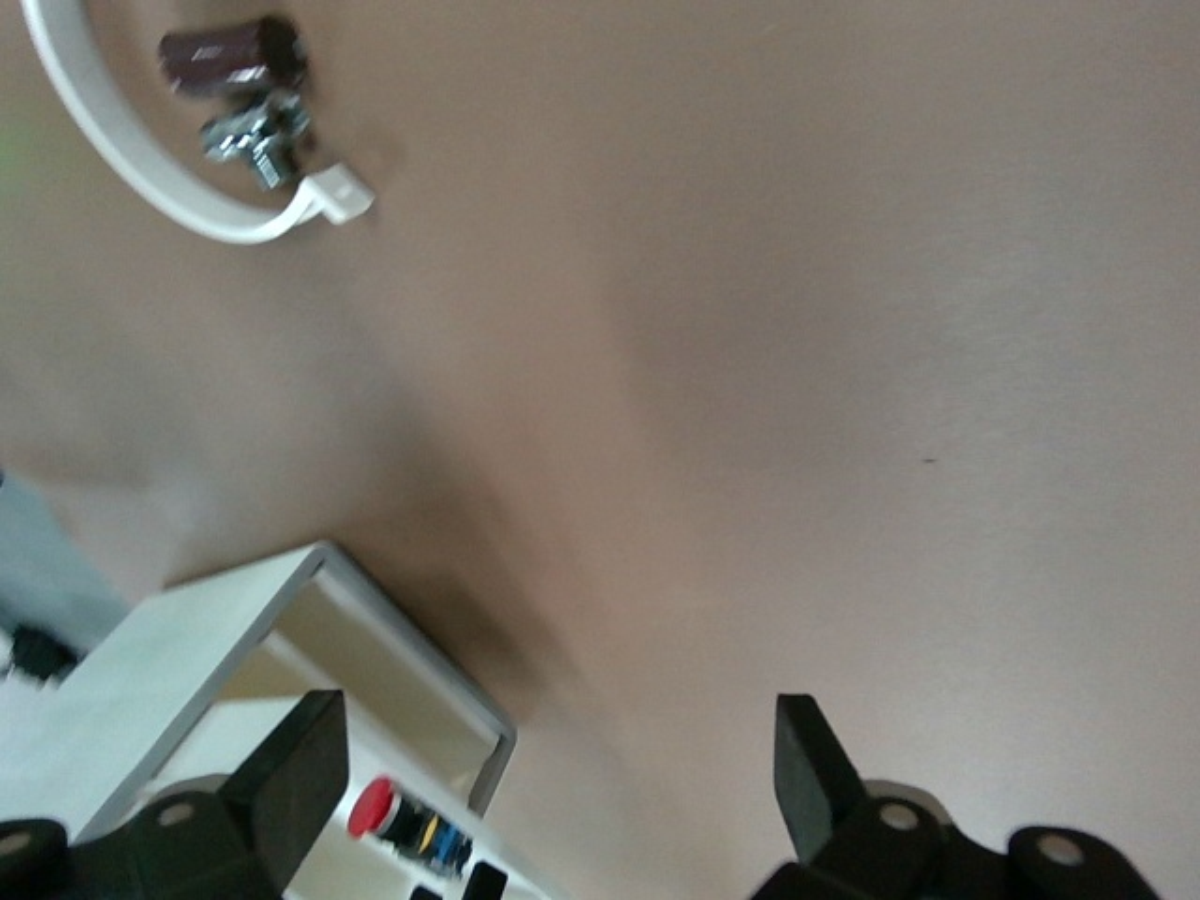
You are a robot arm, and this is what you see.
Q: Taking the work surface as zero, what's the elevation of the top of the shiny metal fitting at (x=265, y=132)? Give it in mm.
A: Approx. 18 millimeters.
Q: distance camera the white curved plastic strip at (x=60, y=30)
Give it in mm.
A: Approx. 354 millimeters.
